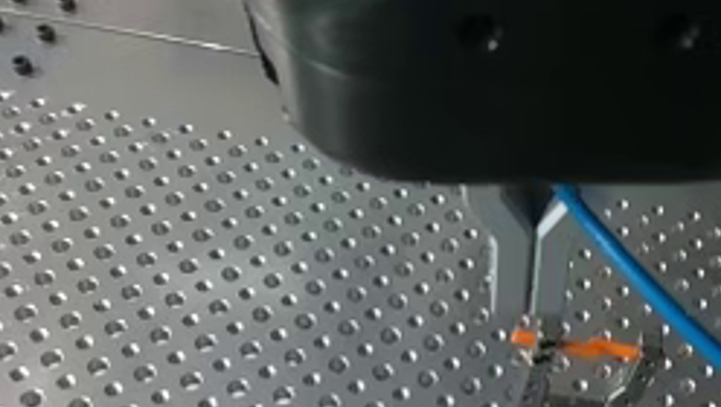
<question>how far is the spot at column 571, row 321 from the bare-metal fork clip at column 574, row 405 in real life</question>
<answer>Estimated: 0.169 m.</answer>
<question>Next, the distance between the orange-tabbed fork clip at column 611, row 347 and the spot at column 216, row 13.</question>
<answer>About 0.406 m.</answer>
<question>Need the closer of the spot at column 516, row 364 and the bare-metal fork clip at column 574, row 405 to the camera.</question>
<answer>It looks like the bare-metal fork clip at column 574, row 405 is nearer.</answer>
<question>In the actual world, the spot at column 277, row 143 is how far from the spot at column 516, row 364?</question>
<answer>Straight line: 0.181 m.</answer>
<question>What's the distance to the spot at column 146, row 367 from the camera position?</question>
<answer>Somewhere near 0.396 m.</answer>
